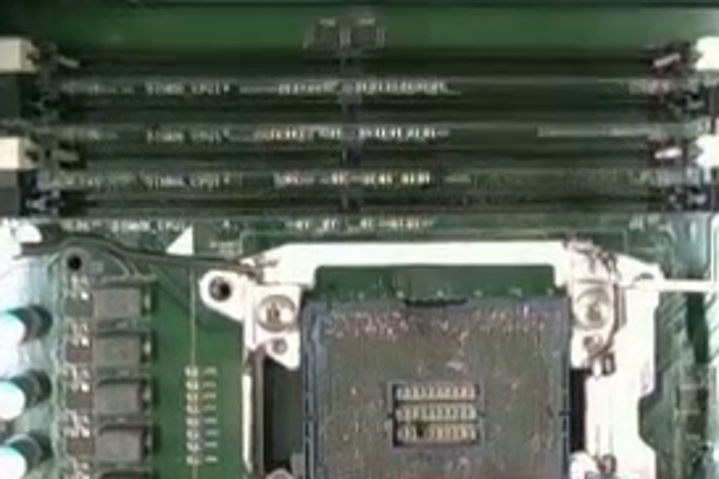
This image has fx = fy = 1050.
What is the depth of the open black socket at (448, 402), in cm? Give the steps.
Actual size ≈ 6.1 cm
Endpoints: (301, 418), (576, 390)
Size in pixels = √((576 - 301)² + (418 - 390)²) = 276 px
Distance = focal length × actual size / size in pixels = 1050 × 6.1 / 276 = 23.2 cm
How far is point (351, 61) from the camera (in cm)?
23.2
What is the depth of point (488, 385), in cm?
23.2
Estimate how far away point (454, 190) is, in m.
0.233
